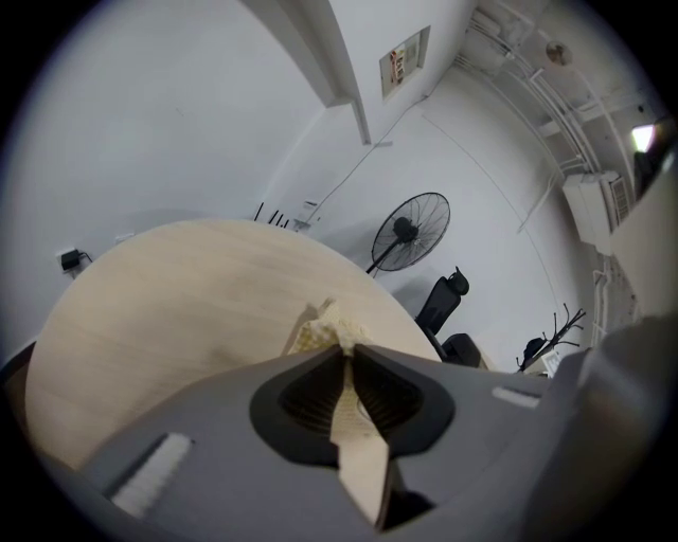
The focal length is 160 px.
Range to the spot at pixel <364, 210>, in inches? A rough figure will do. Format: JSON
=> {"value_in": 61}
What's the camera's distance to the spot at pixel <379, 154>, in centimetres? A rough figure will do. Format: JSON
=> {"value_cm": 133}
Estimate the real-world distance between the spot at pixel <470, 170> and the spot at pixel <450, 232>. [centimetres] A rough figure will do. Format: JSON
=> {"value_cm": 67}
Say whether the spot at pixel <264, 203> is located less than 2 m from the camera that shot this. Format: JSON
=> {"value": true}
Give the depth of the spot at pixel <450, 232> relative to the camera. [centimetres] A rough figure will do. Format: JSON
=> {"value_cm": 140}
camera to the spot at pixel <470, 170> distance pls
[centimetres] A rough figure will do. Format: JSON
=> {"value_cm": 117}
